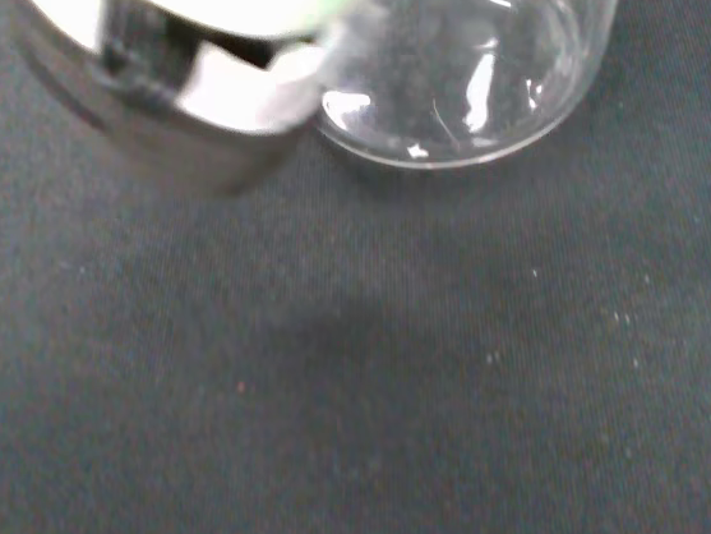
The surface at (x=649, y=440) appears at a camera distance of 11.9cm.
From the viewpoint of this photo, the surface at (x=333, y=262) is 14.1cm away.
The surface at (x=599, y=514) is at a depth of 11.5cm.
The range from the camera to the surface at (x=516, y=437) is 12.1cm.
